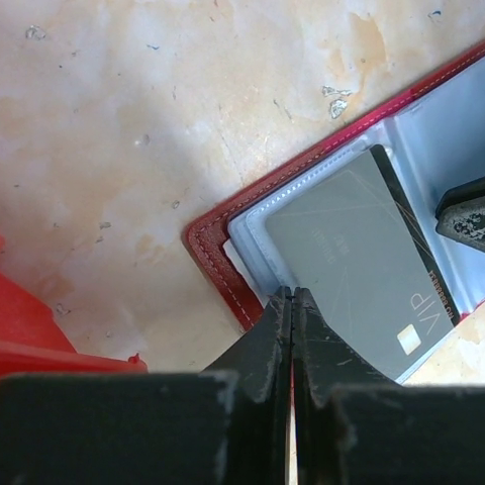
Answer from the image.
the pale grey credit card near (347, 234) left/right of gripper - right
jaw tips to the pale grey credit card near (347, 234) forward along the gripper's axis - 2 cm
